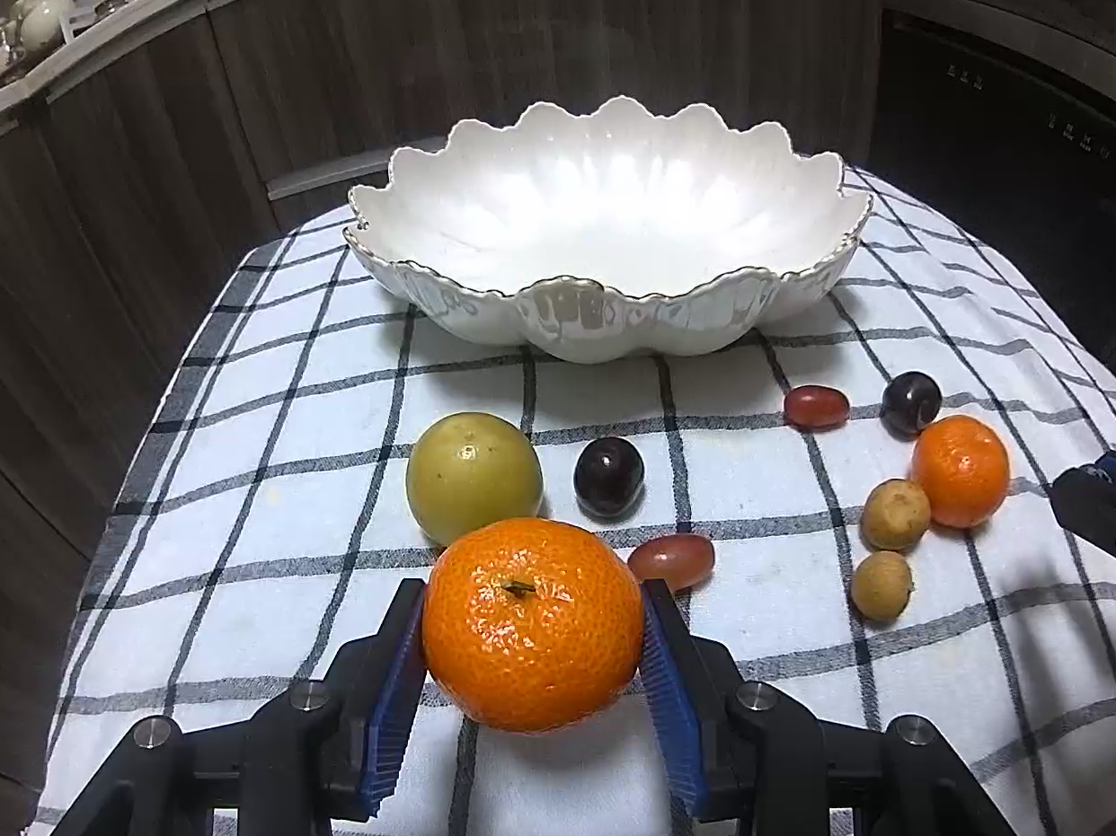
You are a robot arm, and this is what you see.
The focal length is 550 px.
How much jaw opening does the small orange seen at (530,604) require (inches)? 1.6 inches
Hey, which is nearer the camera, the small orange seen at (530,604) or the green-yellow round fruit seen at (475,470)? The small orange
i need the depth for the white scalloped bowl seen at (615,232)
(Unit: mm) 335 millimetres
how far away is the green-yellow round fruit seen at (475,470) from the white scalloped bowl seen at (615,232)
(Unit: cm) 23.2 centimetres
